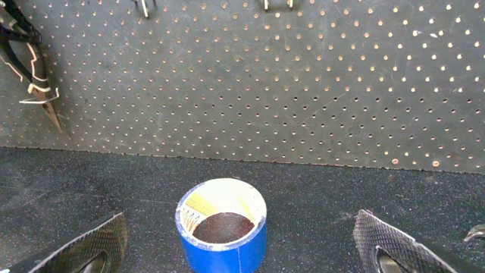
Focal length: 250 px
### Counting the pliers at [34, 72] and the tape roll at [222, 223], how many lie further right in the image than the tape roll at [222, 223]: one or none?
none

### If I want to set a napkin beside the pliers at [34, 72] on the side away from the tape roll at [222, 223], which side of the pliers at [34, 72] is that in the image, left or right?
left

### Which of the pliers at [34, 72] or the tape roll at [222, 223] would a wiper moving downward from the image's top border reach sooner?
the pliers

